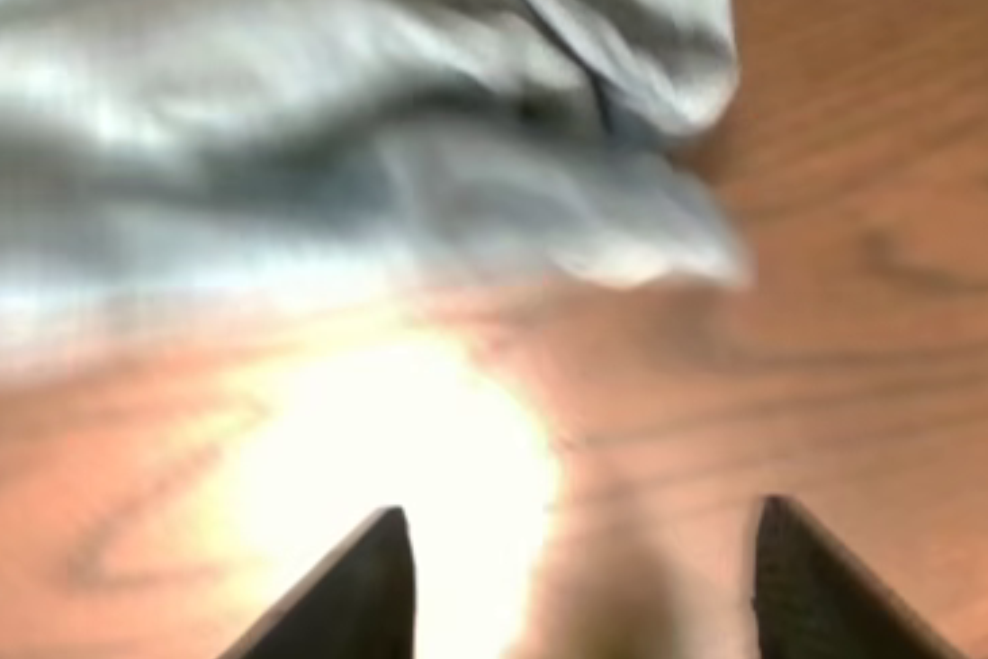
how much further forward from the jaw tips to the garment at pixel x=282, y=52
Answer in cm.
20.2 centimetres
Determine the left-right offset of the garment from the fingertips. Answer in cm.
left 9.4 centimetres
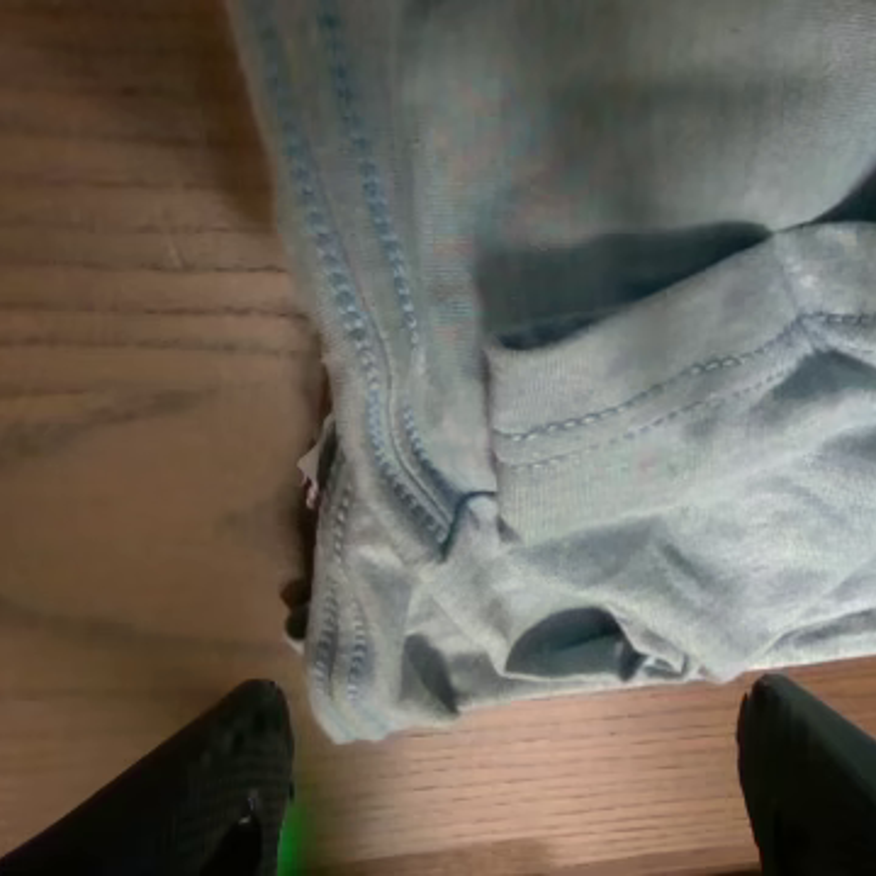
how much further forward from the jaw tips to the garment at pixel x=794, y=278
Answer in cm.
6.3 centimetres
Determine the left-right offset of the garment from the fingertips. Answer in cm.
right 4.8 centimetres
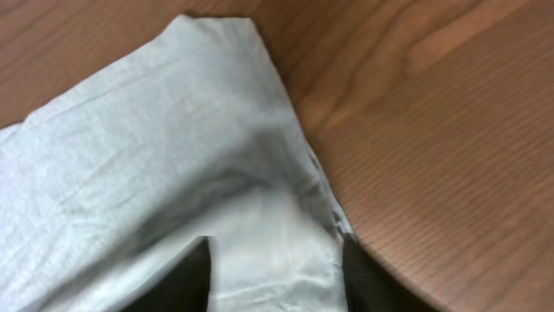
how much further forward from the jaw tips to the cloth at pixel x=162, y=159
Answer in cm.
13.2 centimetres
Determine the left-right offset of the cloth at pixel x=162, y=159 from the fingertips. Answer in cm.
left 9.1 centimetres
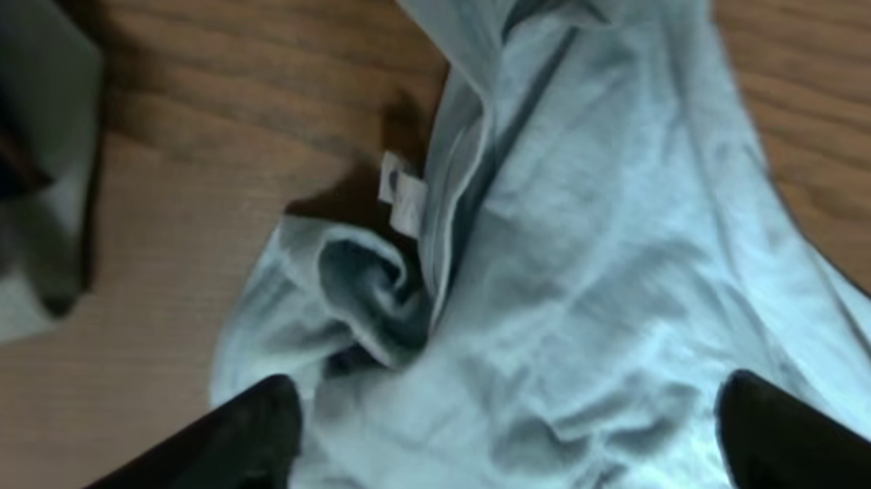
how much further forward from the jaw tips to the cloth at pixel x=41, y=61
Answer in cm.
7.7 centimetres
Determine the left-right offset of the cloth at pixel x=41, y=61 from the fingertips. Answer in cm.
left 12.8 centimetres
